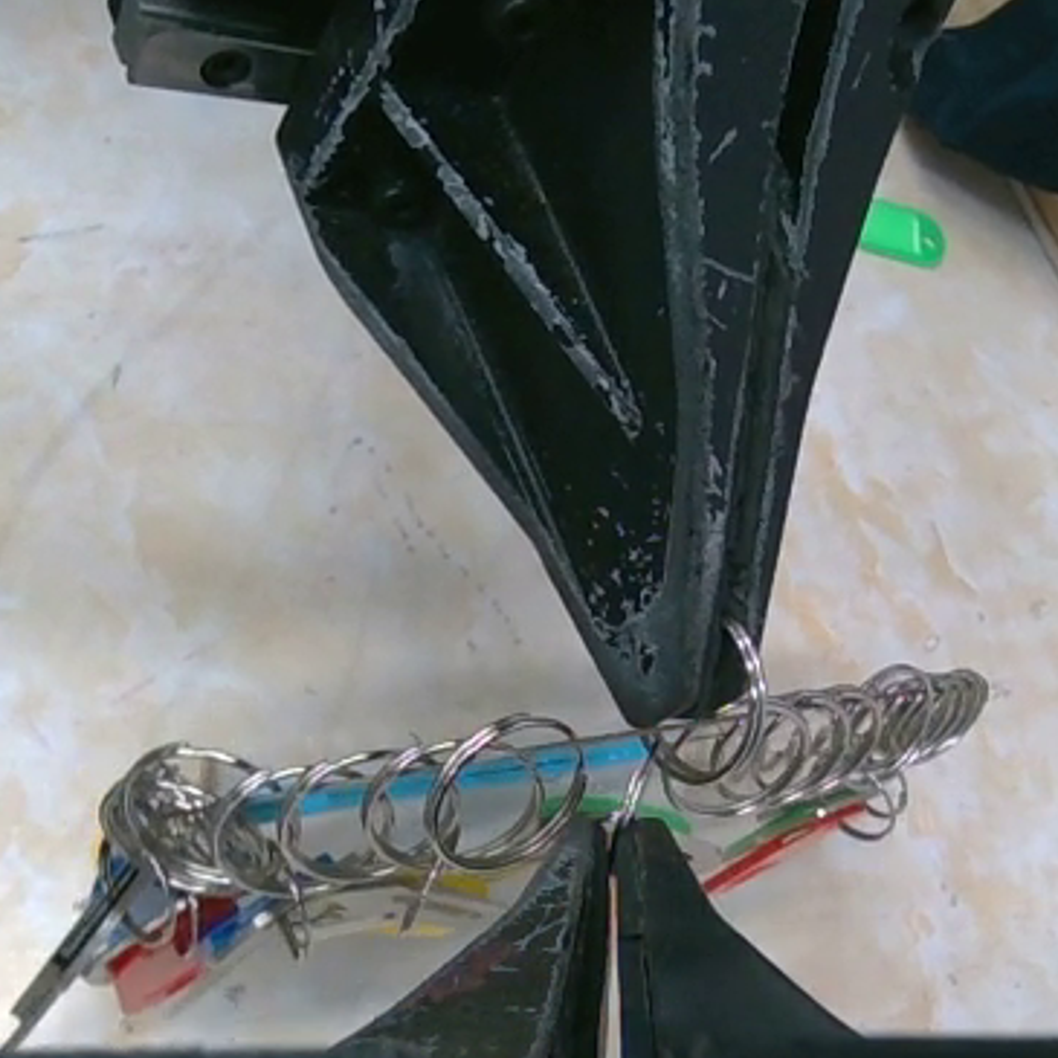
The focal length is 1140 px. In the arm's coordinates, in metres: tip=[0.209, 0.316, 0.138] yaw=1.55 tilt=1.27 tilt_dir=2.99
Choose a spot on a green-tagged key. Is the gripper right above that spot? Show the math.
Green-tagged key: at (900, 230)
Spot straight below the gripper: (409, 962)
Offset right in the image ≈ 0.147 m
Offset up in the image ≈ 0.257 m
Image right, in the arm's axes = (cos(yaw), sin(yaw)) = (cos(1.55), sin(1.55)) = (0.021, 1.000)
Image up, in the arm's axes = (-sin(yaw), cos(yaw)) = (-1.000, 0.021)
Move = offset right · image right + offset up · image up = 0.147 · (0.021, 1.000) + 0.257 · (-1.000, 0.021) = (-0.254, 0.152) m
Goal = tip + move = (0.209, 0.316) + (-0.254, 0.152) = (-0.045, 0.468) m
Distance to move = √((-0.254)² + 0.152²) = 0.296 m
Lined up (within 0.02 m)? 0.296 ≥ 0.02, so no
